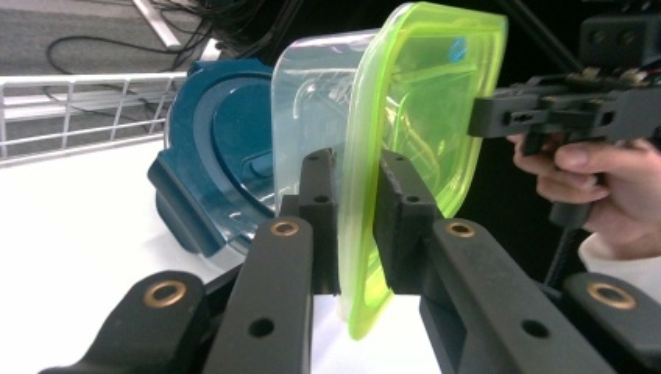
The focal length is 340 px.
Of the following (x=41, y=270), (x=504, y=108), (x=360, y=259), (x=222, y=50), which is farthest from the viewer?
(x=222, y=50)

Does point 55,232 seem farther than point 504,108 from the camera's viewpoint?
No

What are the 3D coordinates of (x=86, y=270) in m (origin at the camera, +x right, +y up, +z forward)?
(-0.120, -0.041, 0.165)

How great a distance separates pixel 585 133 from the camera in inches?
7.70

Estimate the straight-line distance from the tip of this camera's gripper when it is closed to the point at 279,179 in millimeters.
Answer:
60

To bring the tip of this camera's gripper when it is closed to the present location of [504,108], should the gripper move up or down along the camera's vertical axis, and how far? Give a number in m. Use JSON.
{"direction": "up", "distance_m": 0.041}

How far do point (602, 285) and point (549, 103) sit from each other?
17.2 centimetres

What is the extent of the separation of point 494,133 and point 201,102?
0.546 feet

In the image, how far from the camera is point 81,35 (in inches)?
50.85

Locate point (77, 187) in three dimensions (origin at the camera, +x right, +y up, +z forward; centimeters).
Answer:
(-13.9, 0.0, 18.4)

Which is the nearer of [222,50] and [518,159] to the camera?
[518,159]

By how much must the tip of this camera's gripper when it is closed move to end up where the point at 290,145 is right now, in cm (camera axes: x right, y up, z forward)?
(-2.3, 1.5, 4.9)

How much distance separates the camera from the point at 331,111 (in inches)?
5.13

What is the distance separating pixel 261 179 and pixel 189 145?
0.037m

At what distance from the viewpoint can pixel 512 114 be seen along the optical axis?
195 mm

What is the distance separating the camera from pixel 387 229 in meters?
0.092

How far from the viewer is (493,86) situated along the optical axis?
199mm

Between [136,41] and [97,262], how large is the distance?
1.606 meters

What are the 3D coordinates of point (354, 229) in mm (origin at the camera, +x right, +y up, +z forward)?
(7, -13, 105)

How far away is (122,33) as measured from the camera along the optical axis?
1.419 metres

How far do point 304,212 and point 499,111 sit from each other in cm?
15.9

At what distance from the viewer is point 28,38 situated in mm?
1147

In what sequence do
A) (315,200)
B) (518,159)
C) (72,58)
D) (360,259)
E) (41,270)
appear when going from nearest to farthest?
(315,200) → (360,259) → (41,270) → (518,159) → (72,58)

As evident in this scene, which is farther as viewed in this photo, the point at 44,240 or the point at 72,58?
the point at 72,58

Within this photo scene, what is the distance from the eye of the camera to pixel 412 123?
7.25 inches

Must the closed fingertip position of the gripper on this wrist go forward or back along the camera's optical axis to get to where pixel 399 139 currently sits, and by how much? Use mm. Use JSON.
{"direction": "forward", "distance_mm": 72}

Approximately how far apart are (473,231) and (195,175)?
0.118 m
